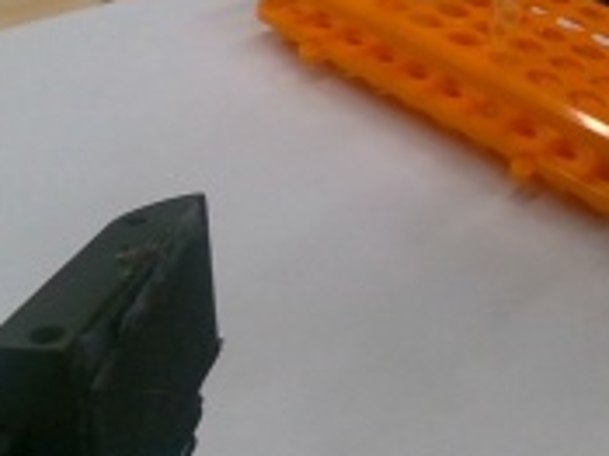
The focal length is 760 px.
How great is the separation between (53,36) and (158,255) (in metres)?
0.372

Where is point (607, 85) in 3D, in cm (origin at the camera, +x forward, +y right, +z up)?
(33.7, 14.2, 6.7)

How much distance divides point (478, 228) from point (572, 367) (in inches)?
3.13

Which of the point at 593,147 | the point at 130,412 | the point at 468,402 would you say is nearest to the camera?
the point at 130,412

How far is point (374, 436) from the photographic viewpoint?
0.793 feet

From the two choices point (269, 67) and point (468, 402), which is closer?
point (468, 402)

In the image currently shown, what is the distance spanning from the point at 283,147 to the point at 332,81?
0.068 meters

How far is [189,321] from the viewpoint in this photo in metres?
0.092

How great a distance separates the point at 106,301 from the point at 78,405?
1.1 centimetres

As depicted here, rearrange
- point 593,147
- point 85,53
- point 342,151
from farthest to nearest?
point 85,53 → point 342,151 → point 593,147

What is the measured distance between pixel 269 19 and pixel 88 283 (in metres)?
0.361

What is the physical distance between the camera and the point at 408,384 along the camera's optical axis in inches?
10.16

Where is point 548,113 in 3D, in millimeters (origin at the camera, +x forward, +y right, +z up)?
(318, 106, 50)

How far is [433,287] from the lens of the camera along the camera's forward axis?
295 millimetres

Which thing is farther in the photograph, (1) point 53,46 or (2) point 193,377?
(1) point 53,46

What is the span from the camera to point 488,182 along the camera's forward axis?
13.72 inches

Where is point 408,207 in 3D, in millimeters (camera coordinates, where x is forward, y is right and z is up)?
(332, 47, 9)

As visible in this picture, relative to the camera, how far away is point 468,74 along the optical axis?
1.118ft

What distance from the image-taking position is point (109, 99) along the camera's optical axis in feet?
1.251

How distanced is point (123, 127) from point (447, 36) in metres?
0.157

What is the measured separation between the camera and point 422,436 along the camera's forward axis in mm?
242

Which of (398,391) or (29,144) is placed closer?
(398,391)

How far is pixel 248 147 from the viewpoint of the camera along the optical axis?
0.358 metres
